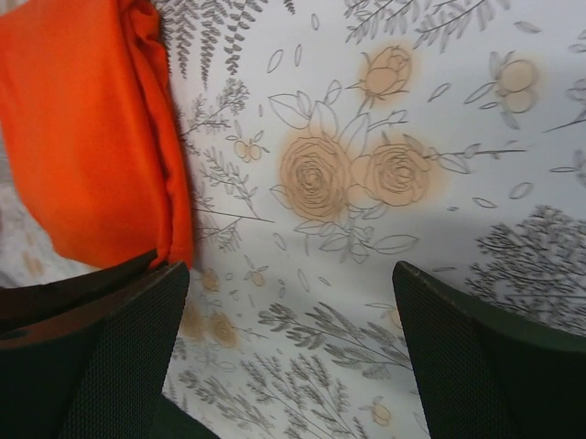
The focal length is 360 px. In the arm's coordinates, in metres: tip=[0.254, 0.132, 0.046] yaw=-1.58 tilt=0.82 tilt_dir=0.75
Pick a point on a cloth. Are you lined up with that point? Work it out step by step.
Cloth: pixel (96, 159)
Going straight down, the gripper lands at: (333, 244)
Gap right in the image ≈ -0.160 m
Gap up in the image ≈ 0.032 m
Image right, in the arm's axes = (cos(yaw), sin(yaw)) = (cos(-1.58), sin(-1.58)) = (-0.009, -1.000)
Image up, in the arm's axes = (-sin(yaw), cos(yaw)) = (1.000, -0.009)
Move = gap right × image right + gap up × image up = -0.160 × (-0.009, -1.000) + 0.032 × (1.000, -0.009) = (0.033, 0.160) m
New position = tip + move = (0.254, 0.132) + (0.033, 0.160) = (0.287, 0.292) m
Length of the move = √(0.033² + 0.160²) = 0.163 m
Lined up (within 0.02 m)? 0.163 ≥ 0.02, so no
